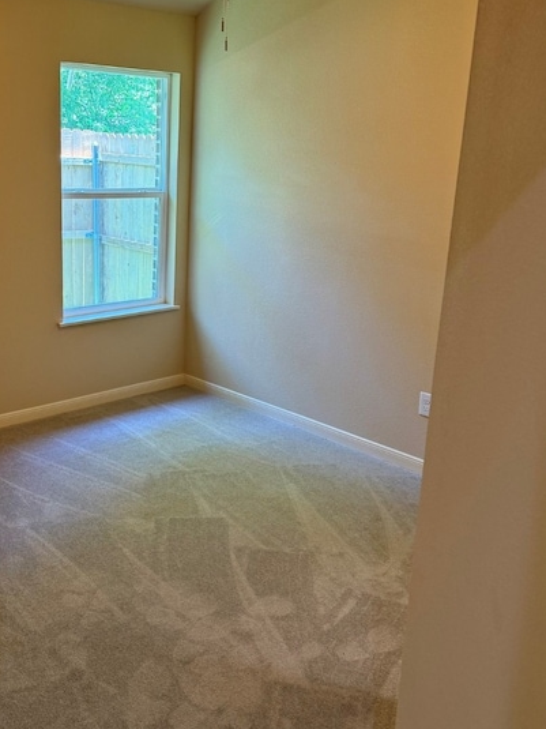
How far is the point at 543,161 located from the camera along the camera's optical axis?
102cm

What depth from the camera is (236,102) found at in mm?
4659

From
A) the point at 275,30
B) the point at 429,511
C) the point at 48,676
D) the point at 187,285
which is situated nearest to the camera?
the point at 429,511

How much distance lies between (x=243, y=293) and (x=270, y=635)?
8.56 ft

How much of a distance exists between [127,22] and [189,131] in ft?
2.61

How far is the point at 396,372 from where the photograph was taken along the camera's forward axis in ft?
13.9

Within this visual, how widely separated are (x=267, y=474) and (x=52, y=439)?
4.15ft

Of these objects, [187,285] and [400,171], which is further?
[187,285]

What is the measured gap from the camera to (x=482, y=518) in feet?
3.96

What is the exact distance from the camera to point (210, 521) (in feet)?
11.5

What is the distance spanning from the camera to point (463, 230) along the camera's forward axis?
4.25ft

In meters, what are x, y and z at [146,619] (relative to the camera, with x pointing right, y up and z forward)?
(-0.46, -0.92, 2.74)

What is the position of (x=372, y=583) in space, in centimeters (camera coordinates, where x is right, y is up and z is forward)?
(39, -88, 312)

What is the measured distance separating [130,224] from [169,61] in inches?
41.1

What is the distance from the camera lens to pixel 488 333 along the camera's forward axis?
1.19 m

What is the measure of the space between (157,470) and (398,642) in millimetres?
1672

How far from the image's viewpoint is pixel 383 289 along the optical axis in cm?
420

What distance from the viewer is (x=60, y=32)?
4.14 meters

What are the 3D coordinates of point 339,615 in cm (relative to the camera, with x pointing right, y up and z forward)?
(25, -94, 289)

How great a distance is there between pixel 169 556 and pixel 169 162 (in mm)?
2803

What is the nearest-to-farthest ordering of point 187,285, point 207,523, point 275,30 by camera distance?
point 207,523 < point 275,30 < point 187,285

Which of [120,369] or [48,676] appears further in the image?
[120,369]

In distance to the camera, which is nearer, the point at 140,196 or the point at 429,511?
the point at 429,511
